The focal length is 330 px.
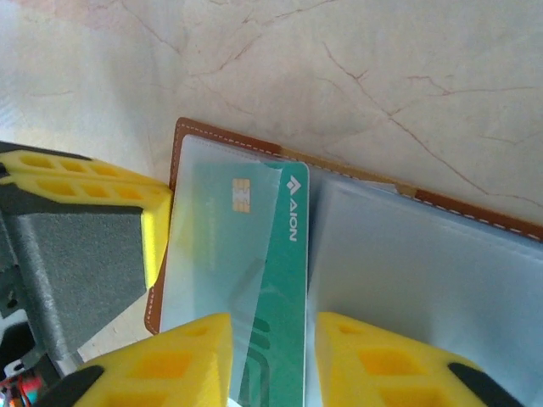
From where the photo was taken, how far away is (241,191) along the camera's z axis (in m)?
0.107

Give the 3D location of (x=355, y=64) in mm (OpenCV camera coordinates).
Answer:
(25, -39, 94)

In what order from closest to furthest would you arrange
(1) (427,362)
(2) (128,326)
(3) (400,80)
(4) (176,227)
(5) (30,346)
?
(1) (427,362) → (3) (400,80) → (5) (30,346) → (4) (176,227) → (2) (128,326)

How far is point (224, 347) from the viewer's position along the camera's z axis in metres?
0.082

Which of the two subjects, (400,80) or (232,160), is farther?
(232,160)

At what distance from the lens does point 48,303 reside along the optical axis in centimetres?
9.9

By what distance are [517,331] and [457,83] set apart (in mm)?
57

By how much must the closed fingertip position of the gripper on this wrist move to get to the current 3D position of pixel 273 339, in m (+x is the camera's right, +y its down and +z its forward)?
(0.000, 0.007, 0.010)

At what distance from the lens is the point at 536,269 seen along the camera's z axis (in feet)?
0.221

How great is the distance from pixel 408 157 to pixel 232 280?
6.7 cm

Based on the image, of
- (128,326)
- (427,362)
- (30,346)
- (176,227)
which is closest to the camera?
(427,362)

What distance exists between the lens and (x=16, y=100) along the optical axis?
280 mm

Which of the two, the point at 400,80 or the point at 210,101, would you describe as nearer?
the point at 400,80

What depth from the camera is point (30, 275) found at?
93mm

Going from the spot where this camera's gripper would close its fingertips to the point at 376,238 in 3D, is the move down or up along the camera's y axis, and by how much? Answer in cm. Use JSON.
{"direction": "up", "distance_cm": 2.6}

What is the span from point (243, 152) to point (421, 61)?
5.7 centimetres

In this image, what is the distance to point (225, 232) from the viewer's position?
0.373 ft

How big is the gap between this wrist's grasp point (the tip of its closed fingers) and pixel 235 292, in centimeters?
2.3

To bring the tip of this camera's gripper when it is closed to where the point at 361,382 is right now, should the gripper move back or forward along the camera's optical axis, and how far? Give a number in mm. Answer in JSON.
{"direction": "back", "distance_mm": 35}

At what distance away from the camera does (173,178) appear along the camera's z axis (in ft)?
0.475

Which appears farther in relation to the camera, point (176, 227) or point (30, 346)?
point (176, 227)

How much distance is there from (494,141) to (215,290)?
94mm

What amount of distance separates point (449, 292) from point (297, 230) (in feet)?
0.132

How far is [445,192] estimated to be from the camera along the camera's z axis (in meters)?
0.082

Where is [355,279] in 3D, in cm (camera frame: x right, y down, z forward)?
(2.3, 2.0, 8.8)

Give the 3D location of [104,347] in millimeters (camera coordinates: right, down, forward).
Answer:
(-106, 93, 215)
